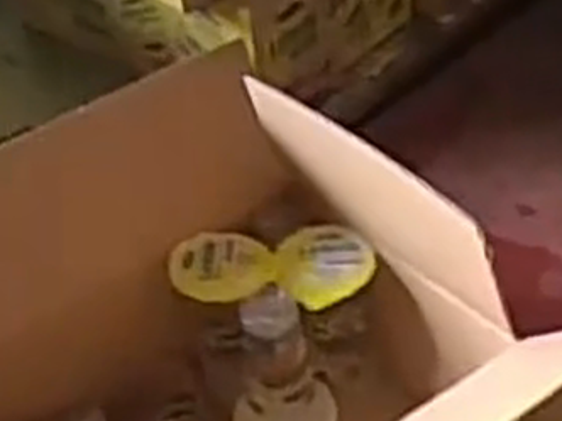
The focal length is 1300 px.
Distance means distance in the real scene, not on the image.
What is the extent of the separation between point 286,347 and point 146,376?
108 mm

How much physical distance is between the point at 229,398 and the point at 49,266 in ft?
0.544

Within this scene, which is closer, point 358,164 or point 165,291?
point 358,164

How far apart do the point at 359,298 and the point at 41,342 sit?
8.84 inches

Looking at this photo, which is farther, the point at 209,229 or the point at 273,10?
the point at 273,10

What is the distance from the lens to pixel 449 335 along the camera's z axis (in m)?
0.869

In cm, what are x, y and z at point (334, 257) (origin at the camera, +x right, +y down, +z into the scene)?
(3.7, 3.3, 90.3)

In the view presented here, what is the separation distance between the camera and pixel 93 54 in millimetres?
1281

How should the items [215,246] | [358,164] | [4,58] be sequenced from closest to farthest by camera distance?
[358,164] < [215,246] < [4,58]

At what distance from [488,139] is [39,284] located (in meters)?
0.484

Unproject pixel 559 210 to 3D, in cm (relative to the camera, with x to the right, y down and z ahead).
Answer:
(24.1, 0.0, 113.1)

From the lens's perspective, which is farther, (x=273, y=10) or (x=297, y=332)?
(x=273, y=10)

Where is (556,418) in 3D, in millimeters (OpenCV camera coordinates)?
(169, 128, 806)

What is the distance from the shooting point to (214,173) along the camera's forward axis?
0.928 m

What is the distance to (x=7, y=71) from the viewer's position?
124.2cm

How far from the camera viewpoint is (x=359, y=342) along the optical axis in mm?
977

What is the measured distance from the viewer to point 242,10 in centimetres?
108.7

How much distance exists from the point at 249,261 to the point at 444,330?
143mm

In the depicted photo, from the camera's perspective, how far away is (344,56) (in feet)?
3.953

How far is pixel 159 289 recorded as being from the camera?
928 mm

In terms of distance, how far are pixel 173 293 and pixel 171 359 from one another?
57 mm

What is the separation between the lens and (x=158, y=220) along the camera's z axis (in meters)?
0.918

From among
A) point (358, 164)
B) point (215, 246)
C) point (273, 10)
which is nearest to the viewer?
point (358, 164)
